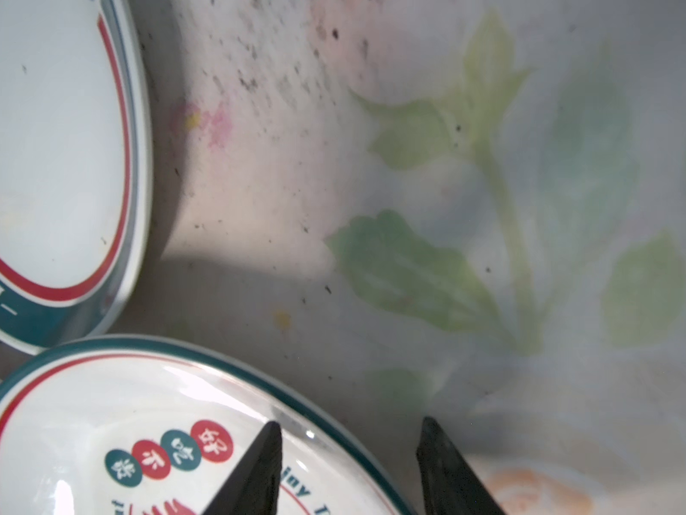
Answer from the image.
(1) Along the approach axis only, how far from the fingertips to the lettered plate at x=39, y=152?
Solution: 6.9cm
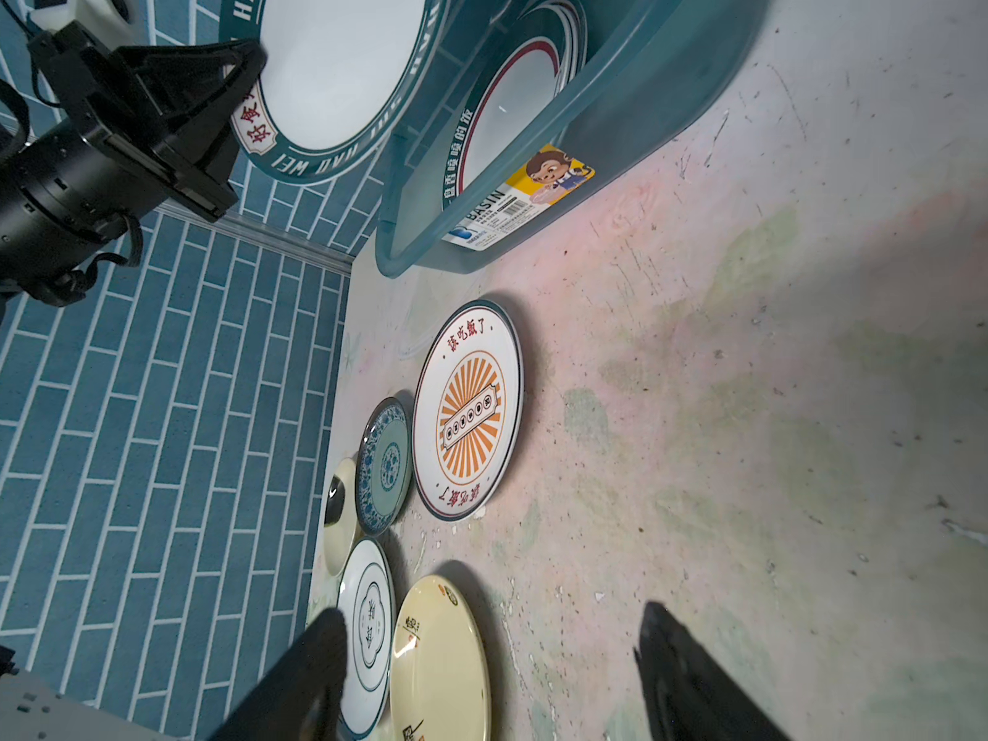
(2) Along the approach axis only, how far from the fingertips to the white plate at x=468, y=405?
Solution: 26.9cm
